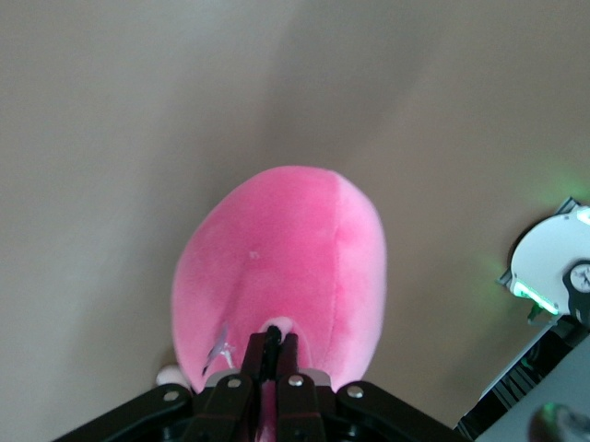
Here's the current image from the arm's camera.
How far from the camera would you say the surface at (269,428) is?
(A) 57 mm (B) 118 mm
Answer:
B
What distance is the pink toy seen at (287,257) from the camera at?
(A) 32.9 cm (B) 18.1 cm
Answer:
B
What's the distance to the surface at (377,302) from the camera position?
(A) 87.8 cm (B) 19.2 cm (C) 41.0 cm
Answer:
B
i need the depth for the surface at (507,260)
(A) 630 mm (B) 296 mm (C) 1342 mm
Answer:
A
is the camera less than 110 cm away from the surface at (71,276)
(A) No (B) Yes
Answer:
B
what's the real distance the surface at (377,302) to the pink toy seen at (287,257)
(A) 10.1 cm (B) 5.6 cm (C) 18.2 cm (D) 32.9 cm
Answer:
B
